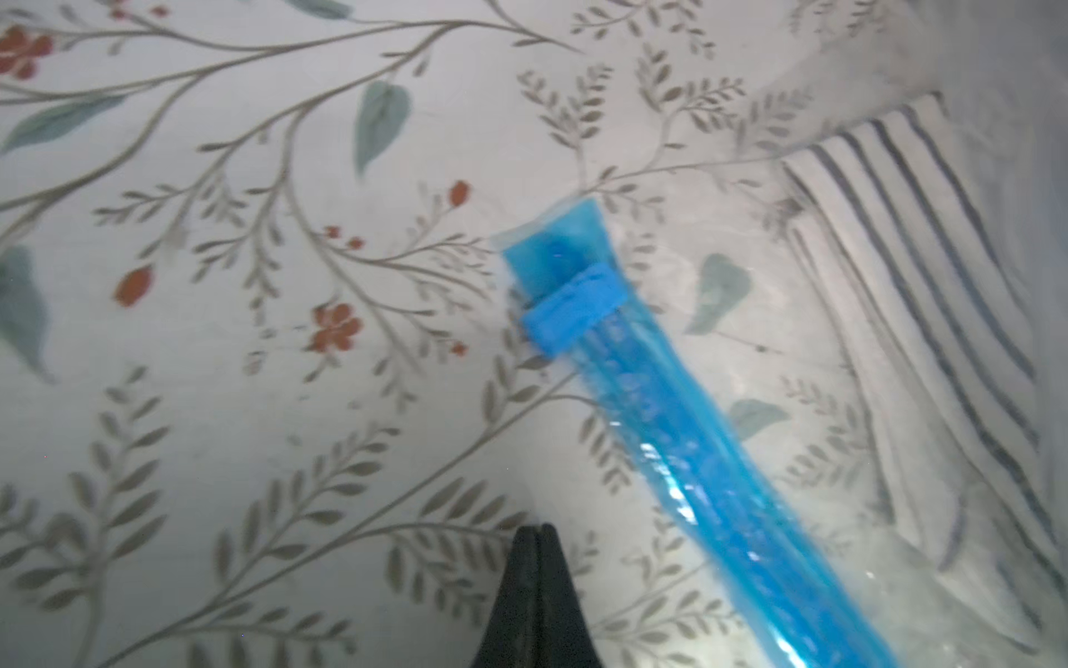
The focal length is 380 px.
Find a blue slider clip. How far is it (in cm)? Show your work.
Location: (595, 293)
Endpoints: (533, 342), (617, 273)
Size in the image = sqrt((617 - 533)^2 + (342 - 273)^2) = 109 px
Actual size ≈ 3.1 cm
Distance from the camera = focal length * actual size / size in the image = 380 * 3.1 / 109 = 10.8 cm
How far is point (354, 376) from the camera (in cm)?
9.8
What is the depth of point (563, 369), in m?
0.11
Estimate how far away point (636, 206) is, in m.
0.12
